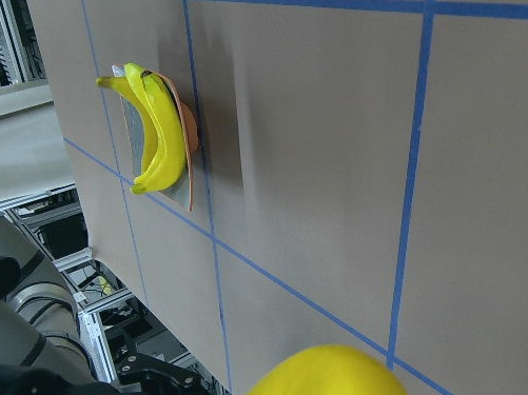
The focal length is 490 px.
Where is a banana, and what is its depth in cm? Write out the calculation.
Pixel: (142, 87)
Edges: (127, 65), (166, 187)
Size in the image = sqrt((166 - 127)^2 + (187 - 65)^2) = 128 px
True size: about 19.2 cm
Distance = focal length * true size / size in the image = 490 * 19.2 / 128 = 73.5 cm
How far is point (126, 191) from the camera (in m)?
1.170
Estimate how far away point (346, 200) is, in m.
0.573
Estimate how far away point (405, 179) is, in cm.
49.2
